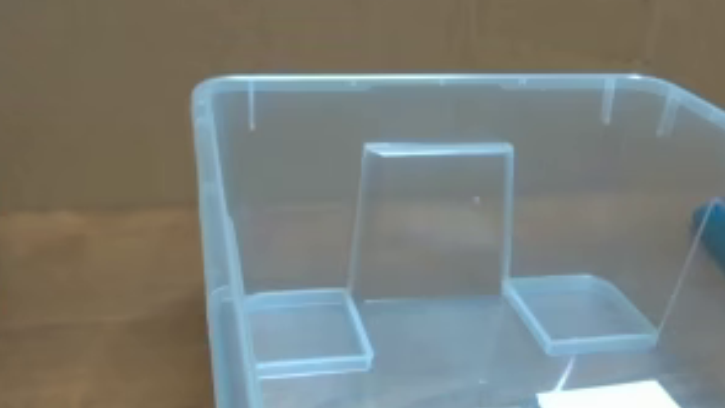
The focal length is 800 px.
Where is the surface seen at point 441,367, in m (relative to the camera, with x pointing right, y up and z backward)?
(0.042, -0.088, -0.424)

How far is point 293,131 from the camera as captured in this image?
43.9 centimetres

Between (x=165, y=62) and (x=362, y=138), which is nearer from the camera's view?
(x=362, y=138)

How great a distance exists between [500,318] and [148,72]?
300 millimetres

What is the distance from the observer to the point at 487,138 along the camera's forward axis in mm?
464

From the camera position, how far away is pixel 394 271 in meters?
0.479

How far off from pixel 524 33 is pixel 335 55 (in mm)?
147

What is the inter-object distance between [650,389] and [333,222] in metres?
0.196

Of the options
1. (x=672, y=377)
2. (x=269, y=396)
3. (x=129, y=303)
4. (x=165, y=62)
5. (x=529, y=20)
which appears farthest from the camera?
(x=529, y=20)

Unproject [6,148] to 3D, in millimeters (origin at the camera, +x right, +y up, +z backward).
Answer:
(-253, 38, -573)

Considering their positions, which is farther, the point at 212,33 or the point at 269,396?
the point at 212,33

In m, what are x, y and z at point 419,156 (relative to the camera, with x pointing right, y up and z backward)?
(0.032, 0.026, -0.454)

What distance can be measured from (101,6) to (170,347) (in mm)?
251

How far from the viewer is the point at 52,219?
0.575 meters

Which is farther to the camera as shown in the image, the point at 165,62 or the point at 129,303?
the point at 165,62

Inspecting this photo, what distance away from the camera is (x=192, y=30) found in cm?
57.0

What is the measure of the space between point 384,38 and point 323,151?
0.185 m

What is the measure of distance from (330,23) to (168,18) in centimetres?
11.3

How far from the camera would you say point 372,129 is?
448mm

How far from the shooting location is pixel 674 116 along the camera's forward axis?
0.458 meters

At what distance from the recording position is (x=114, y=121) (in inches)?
22.89

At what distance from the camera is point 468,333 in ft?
1.499

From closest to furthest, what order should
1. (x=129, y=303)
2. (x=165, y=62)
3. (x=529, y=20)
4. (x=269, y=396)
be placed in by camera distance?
(x=269, y=396) < (x=129, y=303) < (x=165, y=62) < (x=529, y=20)
